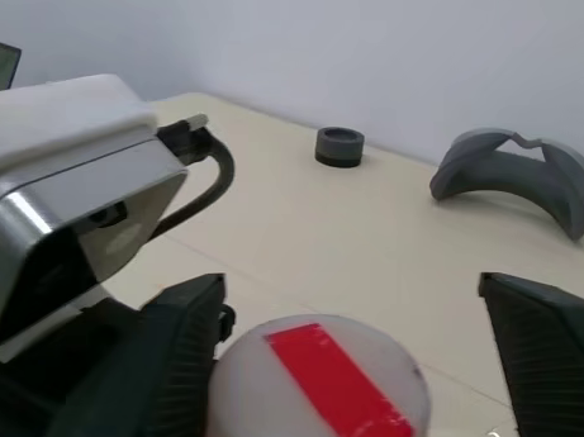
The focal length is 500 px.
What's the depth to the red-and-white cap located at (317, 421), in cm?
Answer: Roughly 7.4 cm.
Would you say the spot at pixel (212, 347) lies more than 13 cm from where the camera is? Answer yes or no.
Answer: No.
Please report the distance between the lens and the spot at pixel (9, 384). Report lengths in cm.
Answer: Roughly 11.0 cm.
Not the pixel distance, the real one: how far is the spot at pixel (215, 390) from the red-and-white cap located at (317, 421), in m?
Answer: Roughly 0.020 m.
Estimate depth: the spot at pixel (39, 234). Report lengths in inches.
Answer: Roughly 3.1 in.
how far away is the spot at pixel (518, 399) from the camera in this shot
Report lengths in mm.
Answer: Roughly 84 mm.
